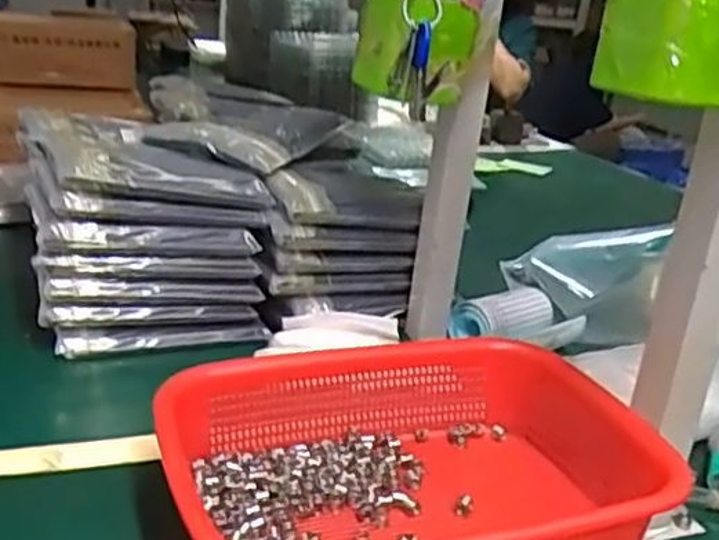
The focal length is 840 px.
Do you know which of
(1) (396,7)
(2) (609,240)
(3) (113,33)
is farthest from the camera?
(3) (113,33)

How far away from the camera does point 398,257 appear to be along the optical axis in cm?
81.3

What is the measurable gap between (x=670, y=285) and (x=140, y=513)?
1.166ft

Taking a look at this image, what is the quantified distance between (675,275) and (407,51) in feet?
0.869

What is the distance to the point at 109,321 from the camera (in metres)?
0.729

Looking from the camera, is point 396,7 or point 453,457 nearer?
point 453,457

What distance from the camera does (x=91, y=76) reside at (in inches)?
62.53

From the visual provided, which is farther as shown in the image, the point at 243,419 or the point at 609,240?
the point at 609,240

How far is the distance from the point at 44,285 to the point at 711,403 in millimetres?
549

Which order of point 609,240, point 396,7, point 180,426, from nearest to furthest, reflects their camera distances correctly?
point 180,426 < point 396,7 < point 609,240

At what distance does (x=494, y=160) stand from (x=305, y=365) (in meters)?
1.183

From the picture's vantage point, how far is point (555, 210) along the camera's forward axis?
1.825 meters

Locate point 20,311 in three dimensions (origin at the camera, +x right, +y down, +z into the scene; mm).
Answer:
(-481, 59, 1168)

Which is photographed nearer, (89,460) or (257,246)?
(89,460)

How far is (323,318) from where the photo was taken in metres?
0.768

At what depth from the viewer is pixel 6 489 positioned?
0.528 metres

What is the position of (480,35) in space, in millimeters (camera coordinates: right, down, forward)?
(98, -191, 697)

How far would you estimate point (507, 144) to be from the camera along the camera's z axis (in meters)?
1.859

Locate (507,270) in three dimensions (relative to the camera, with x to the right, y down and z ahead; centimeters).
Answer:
(18.6, 0.1, 107.5)

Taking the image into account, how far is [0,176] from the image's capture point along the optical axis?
1.093 m

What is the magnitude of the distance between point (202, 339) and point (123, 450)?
0.190m

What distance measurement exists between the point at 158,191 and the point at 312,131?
23.1cm

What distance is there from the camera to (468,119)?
728 mm
